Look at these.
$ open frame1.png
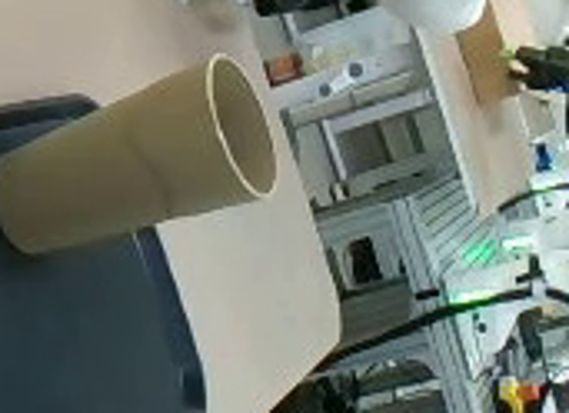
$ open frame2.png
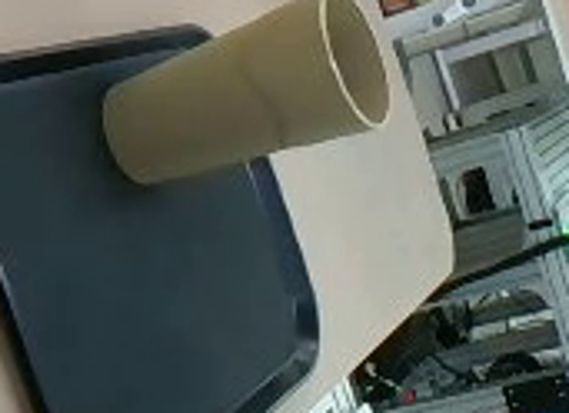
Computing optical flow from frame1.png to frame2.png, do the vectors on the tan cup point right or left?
right
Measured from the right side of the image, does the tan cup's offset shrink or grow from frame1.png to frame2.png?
shrink
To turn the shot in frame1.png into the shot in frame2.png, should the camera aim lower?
yes
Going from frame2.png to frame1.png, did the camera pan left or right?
right
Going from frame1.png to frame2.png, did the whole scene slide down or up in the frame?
up
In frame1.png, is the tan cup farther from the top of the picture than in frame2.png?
yes
